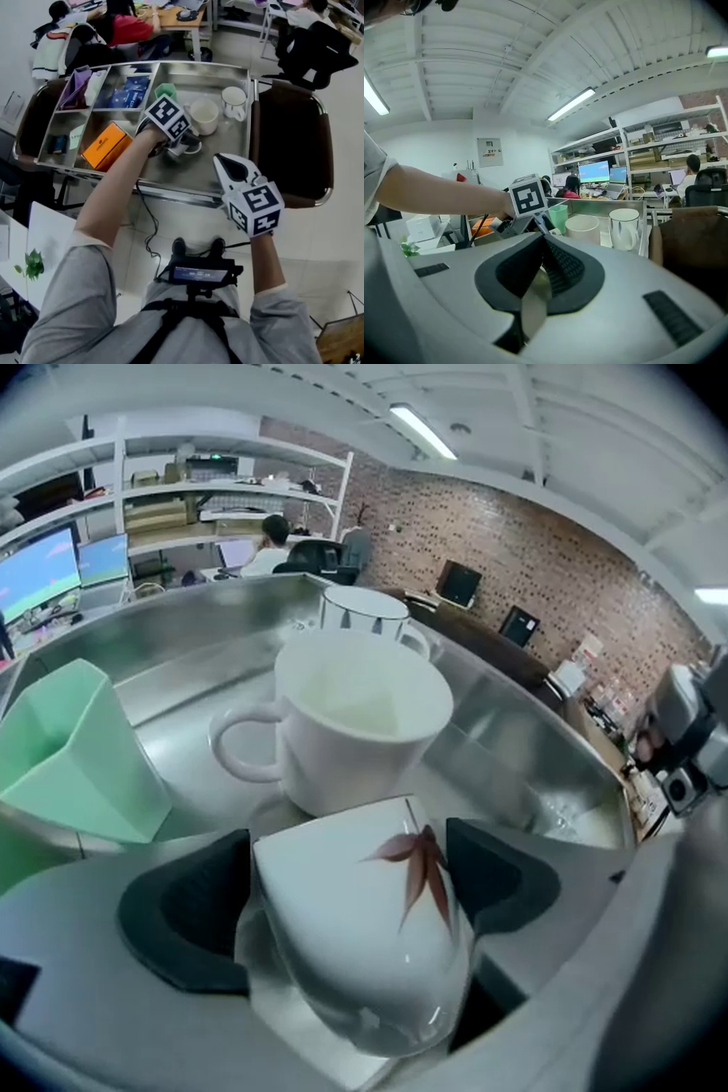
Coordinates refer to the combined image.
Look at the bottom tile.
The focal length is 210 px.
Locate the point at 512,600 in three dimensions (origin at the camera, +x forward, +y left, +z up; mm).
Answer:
(2493, -2153, 1796)

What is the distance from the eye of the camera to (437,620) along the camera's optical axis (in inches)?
18.07

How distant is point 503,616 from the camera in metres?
2.681

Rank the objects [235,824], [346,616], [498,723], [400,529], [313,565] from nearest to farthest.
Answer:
[235,824] → [346,616] → [498,723] → [313,565] → [400,529]

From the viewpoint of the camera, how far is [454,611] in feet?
1.440

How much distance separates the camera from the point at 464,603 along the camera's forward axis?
2.658 metres

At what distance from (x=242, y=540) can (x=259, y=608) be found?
5.386ft

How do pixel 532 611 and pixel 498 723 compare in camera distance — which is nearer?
pixel 498 723

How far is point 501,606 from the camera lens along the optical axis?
103.80 inches

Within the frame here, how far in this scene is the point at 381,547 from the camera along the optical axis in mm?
3273

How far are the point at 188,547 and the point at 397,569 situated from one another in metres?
3.278

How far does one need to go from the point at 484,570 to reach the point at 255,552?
10.235 feet

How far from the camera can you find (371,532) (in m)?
3.187

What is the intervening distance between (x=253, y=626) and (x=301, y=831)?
0.268m

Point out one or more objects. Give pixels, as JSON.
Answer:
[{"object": "stainless-steel cart", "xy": [523, 770]}, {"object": "plain white handled ceramic mug", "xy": [349, 721]}, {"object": "pale green angular plastic tumbler", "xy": [68, 756]}, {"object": "red leaf motif", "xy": [417, 859]}]

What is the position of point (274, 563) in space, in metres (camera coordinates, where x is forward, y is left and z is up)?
(0.981, 0.492, 0.941)

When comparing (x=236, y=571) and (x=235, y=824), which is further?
(x=236, y=571)

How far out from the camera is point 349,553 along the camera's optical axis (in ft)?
11.383
